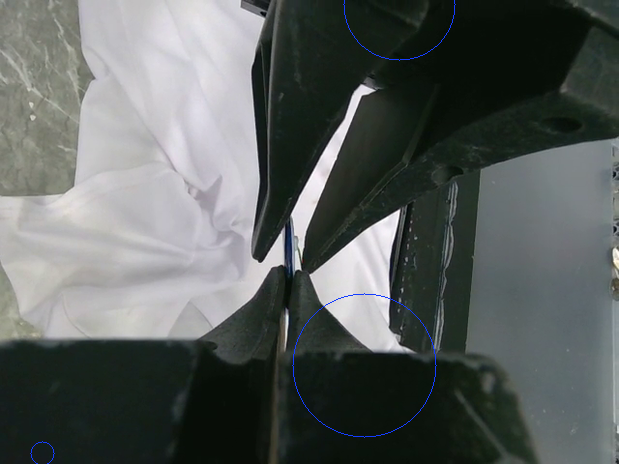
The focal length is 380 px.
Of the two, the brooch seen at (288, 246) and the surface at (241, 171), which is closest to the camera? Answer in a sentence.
Between the surface at (241, 171) and the brooch seen at (288, 246), the nearer to the camera turns out to be the brooch seen at (288, 246).
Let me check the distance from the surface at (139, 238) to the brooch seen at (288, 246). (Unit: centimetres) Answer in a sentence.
In the real scene, the surface at (139, 238) and the brooch seen at (288, 246) are separated by 21.0 cm, point to point.
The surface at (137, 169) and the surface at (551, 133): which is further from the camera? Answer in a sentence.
Between the surface at (137, 169) and the surface at (551, 133), the more distant from the lens is the surface at (137, 169).
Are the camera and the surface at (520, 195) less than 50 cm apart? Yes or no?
no
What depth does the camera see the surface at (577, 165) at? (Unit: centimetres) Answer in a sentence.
From where the picture was taken, the surface at (577, 165) is about 69.0 cm away.
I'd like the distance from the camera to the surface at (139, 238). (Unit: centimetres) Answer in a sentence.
The scene depth at the surface at (139, 238) is 30.6 cm.
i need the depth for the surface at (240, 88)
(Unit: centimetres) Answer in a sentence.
The photo places the surface at (240, 88) at a depth of 38.7 cm.
